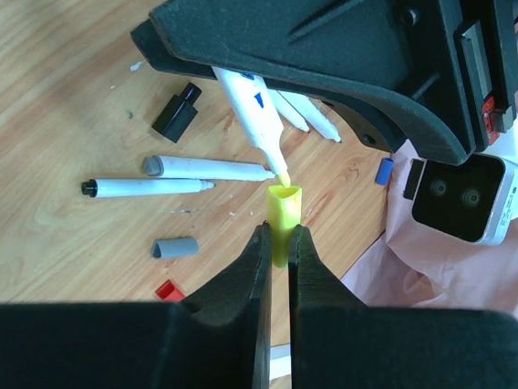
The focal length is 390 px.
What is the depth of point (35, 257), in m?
0.205
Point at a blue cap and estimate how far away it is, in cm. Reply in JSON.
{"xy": [385, 166], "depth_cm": 43.3}
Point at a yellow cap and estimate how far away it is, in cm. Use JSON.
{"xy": [283, 196], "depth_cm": 13.5}
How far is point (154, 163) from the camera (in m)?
0.223
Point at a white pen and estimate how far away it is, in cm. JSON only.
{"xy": [98, 187], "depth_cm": 20.3}
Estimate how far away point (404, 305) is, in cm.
52.0
